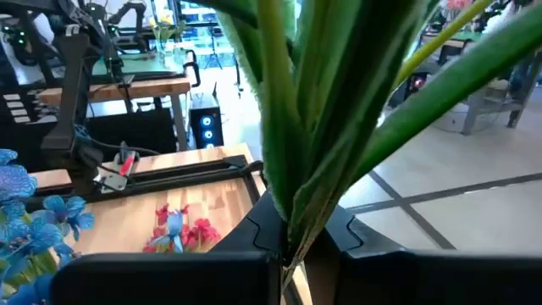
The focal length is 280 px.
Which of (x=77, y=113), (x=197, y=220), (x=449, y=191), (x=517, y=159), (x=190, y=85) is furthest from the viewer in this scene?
(x=517, y=159)

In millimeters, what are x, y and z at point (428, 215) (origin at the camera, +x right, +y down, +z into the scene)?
(1041, 427, 1791)

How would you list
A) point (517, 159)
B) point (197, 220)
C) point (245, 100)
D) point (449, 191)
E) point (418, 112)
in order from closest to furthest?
point (418, 112), point (197, 220), point (449, 191), point (517, 159), point (245, 100)

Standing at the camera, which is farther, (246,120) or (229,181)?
(246,120)

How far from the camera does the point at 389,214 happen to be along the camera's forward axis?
5.938ft

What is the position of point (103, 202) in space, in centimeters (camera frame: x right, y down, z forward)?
(-38.2, 12.1, 63.3)

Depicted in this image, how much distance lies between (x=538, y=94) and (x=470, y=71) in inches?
202.03

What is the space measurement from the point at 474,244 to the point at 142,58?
2.49m

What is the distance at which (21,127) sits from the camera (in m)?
1.44

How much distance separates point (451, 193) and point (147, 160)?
6.790 ft

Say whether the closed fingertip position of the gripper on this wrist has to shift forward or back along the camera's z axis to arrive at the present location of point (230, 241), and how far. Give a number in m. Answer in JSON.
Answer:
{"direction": "back", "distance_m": 0.046}

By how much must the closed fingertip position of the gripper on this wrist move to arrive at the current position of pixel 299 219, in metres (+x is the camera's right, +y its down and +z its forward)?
(-0.003, -0.001, -0.038)

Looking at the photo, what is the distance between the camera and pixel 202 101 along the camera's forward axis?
232.3 centimetres

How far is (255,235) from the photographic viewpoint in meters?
0.07

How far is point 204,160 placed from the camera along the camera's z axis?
78.8 centimetres

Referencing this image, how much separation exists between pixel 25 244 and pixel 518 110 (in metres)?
3.72

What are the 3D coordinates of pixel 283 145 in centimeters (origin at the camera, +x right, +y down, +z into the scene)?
(0.3, -0.1, 6.7)

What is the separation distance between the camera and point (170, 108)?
1.64 metres

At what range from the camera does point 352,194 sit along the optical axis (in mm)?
2016

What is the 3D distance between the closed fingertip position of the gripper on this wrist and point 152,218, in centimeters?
55.4

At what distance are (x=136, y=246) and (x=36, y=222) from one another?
0.38 metres

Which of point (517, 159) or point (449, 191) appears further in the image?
point (517, 159)

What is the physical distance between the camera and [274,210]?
79 mm

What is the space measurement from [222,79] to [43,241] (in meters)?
4.14

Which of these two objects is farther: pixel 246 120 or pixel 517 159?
pixel 246 120

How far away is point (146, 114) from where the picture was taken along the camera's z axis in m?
1.54

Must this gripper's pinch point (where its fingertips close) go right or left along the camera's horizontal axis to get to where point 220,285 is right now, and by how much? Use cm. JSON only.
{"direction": "left", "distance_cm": 1.7}
